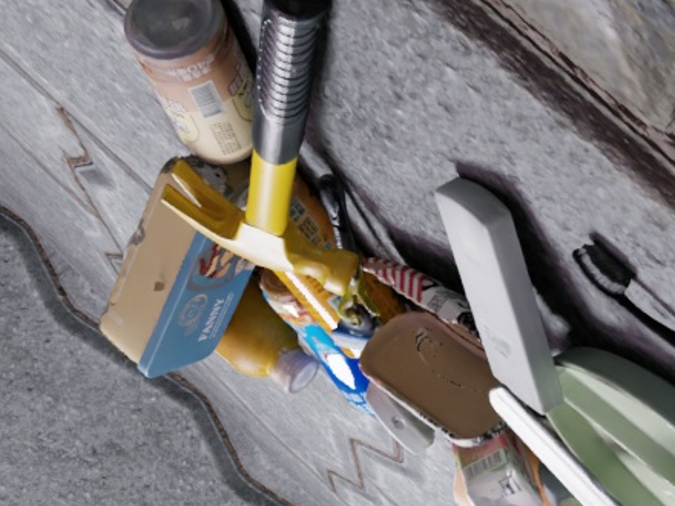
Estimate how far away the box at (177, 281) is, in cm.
106.8
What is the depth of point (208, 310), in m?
1.130
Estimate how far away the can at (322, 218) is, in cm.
100.6
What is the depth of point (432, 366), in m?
0.864
